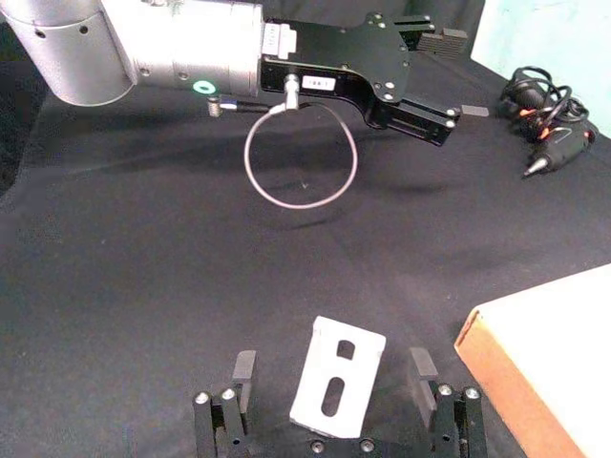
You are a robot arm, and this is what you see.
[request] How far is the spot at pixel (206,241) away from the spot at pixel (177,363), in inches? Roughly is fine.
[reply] The spot at pixel (206,241) and the spot at pixel (177,363) sit about 4 in from each other.
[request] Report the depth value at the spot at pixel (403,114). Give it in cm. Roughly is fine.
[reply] In this image, the depth of the spot at pixel (403,114) is roughly 24 cm.
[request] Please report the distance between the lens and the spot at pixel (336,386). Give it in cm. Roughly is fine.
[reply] From the viewpoint of this photo, the spot at pixel (336,386) is 20 cm away.
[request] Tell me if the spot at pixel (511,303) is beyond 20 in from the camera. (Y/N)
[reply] N
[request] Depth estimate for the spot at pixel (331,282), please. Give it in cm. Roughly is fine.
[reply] The camera is separated from the spot at pixel (331,282) by 25 cm.
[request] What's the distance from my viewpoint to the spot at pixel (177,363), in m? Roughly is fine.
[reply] The depth of the spot at pixel (177,363) is 0.21 m.
